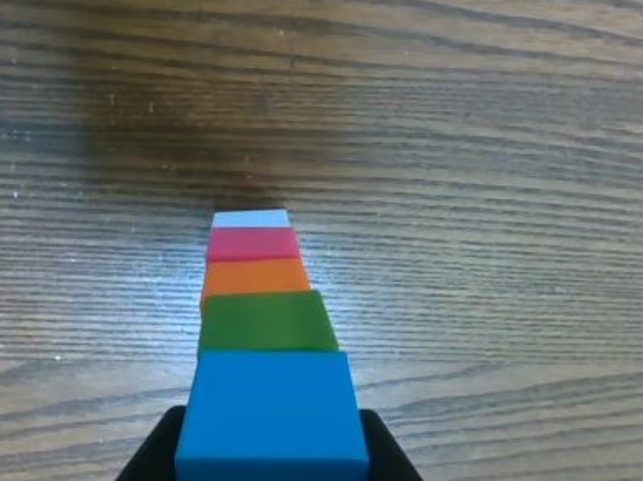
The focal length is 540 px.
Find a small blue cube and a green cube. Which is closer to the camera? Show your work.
Small blue cube: pixel (273, 460), depth ≈ 7.4 cm
Green cube: pixel (255, 322), depth ≈ 10.5 cm
Compare the depths: 7.4 < 10.5
Answer: small blue cube
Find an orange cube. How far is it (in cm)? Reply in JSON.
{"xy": [268, 276], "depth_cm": 12.6}
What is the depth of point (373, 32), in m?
0.18
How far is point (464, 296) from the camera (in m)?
0.21
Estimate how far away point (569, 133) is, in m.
0.19
